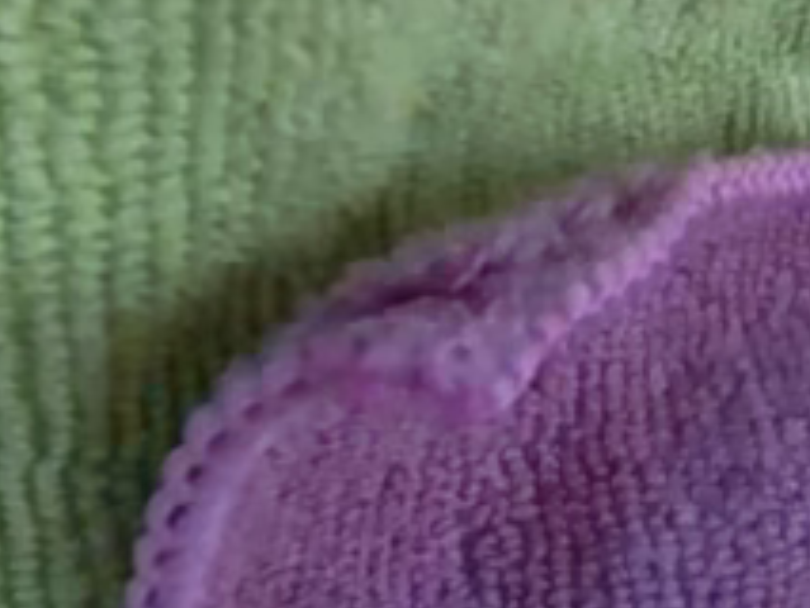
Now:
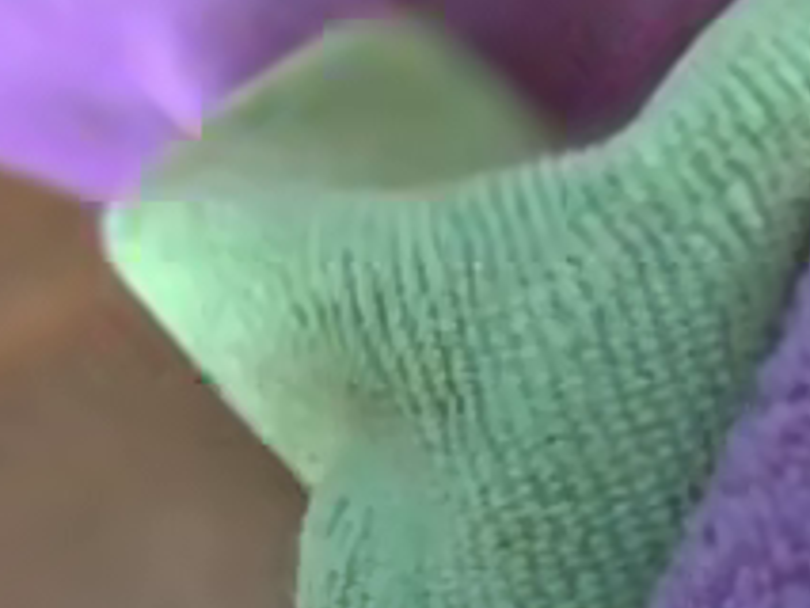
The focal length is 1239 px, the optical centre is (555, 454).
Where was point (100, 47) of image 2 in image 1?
out of view
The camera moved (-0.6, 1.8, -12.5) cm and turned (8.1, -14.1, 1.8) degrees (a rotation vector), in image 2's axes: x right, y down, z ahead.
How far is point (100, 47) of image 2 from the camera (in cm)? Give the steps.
In image 1: out of view, so can't triangulate
Estimated depth ~ 24.9 cm
